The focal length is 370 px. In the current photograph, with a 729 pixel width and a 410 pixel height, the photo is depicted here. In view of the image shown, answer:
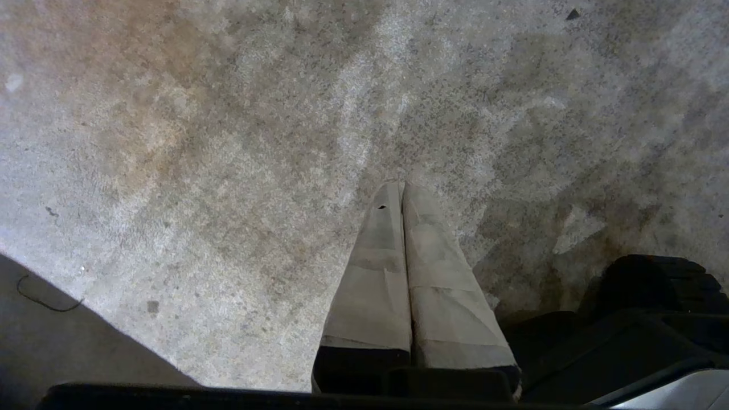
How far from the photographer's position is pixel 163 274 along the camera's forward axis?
539 mm

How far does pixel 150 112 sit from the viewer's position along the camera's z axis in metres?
0.472

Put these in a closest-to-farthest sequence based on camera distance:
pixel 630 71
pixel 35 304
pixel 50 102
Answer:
1. pixel 630 71
2. pixel 50 102
3. pixel 35 304

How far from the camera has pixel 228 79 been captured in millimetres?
455

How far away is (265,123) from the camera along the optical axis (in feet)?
1.535

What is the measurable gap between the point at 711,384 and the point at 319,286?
41.2 cm

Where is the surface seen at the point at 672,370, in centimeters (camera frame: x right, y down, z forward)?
(22.4, 11.6, 26.4)

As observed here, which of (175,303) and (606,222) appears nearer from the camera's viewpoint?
(606,222)

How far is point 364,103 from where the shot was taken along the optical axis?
0.455 metres

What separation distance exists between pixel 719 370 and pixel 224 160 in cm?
52.1

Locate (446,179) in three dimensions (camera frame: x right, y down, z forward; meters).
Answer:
(0.107, -0.039, 0.476)

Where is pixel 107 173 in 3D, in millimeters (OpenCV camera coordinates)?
(-349, -50, 499)

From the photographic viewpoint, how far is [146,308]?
21.92 inches

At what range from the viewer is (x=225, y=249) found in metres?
0.521

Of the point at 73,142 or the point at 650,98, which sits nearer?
the point at 650,98

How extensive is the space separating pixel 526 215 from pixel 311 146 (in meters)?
0.295

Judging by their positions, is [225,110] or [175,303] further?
[175,303]

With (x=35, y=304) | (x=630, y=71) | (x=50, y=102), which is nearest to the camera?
(x=630, y=71)

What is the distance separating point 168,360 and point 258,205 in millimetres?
307

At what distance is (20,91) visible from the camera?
475 mm

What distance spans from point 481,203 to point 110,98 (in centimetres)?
49.9

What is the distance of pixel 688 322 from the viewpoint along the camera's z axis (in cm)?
31.8

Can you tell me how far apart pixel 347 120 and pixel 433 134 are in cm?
11.0
